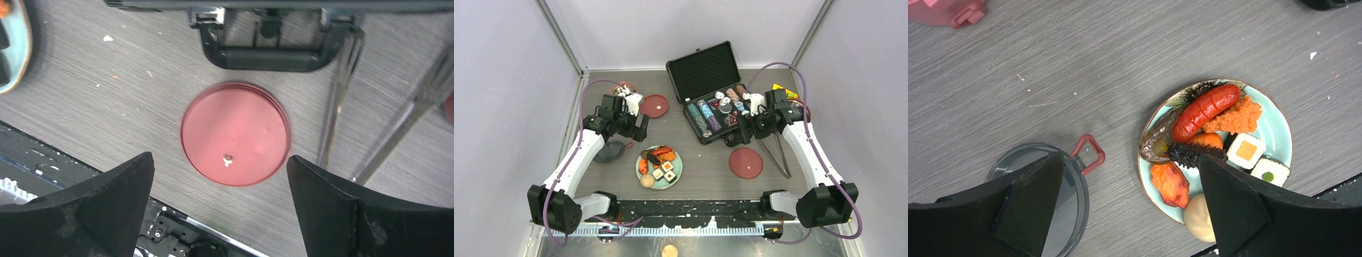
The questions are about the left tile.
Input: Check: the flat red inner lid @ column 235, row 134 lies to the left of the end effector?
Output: no
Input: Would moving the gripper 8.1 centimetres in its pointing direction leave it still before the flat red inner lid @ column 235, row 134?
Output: yes
